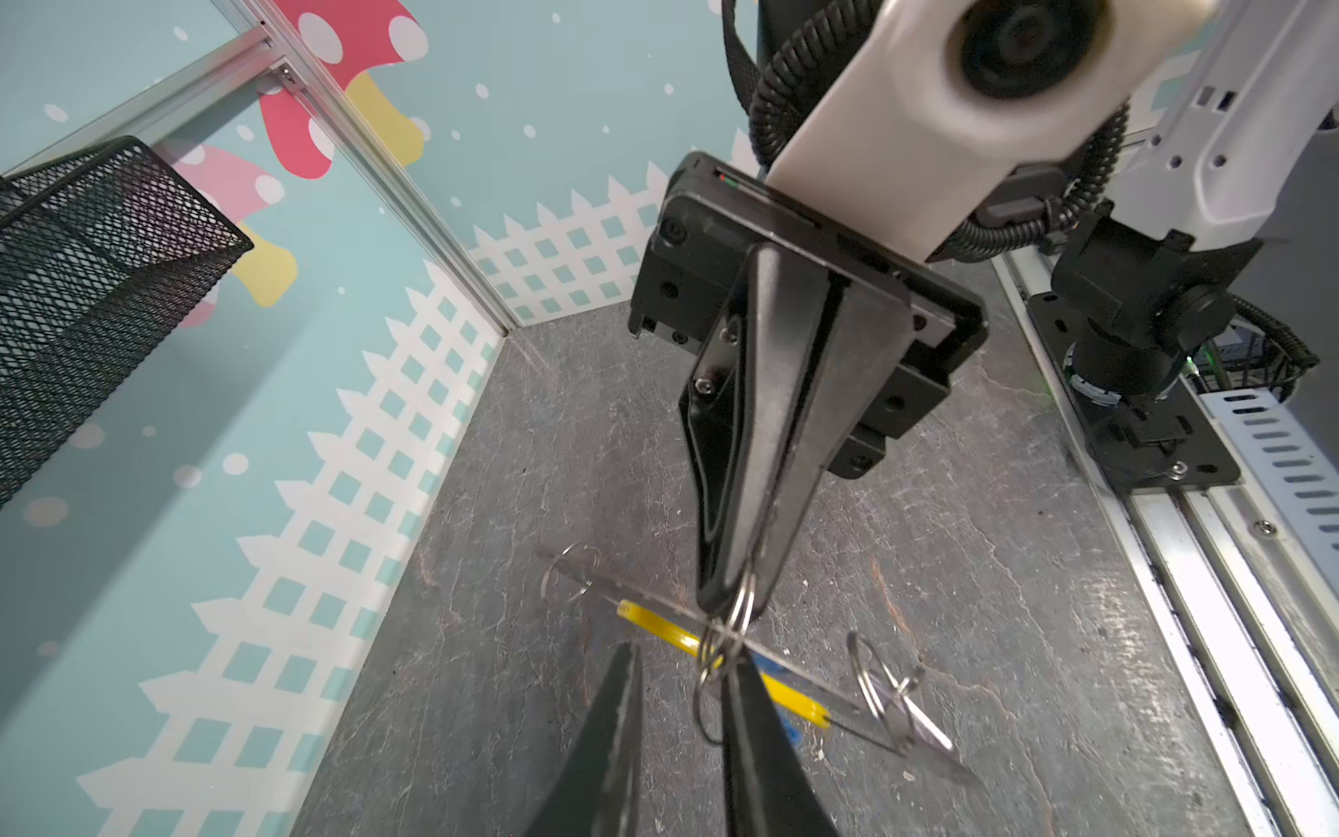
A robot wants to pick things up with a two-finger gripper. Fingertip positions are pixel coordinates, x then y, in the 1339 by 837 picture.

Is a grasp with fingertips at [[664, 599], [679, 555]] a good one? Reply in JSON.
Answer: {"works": false, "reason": "misses"}

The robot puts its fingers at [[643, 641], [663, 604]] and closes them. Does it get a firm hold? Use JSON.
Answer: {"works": true}

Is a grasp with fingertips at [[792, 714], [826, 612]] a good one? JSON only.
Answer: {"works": false, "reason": "misses"}

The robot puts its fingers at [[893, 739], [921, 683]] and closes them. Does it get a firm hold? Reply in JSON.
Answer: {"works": false, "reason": "too_narrow"}

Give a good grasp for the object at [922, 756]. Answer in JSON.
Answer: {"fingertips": [[879, 778], [911, 638]]}

